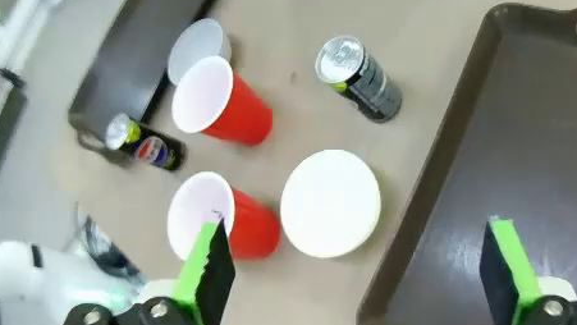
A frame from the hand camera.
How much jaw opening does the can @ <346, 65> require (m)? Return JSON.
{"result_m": 0.046}
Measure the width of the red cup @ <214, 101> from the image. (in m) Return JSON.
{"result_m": 0.084}
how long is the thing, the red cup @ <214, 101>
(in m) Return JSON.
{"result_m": 0.125}
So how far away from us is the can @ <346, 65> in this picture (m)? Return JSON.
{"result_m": 0.445}
